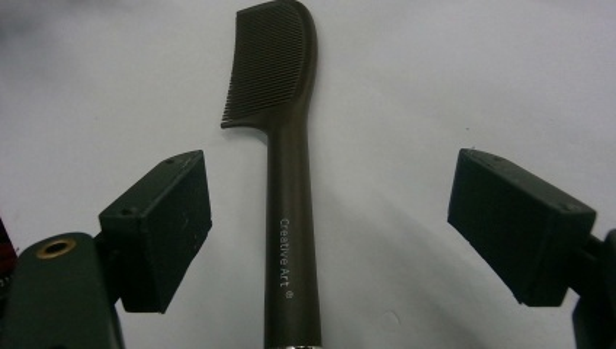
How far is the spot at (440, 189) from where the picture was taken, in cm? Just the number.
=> 13.0
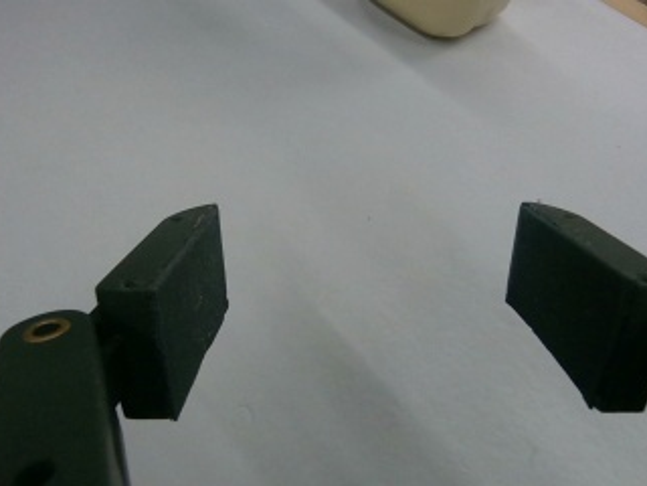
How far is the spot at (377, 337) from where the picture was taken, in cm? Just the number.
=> 15.2
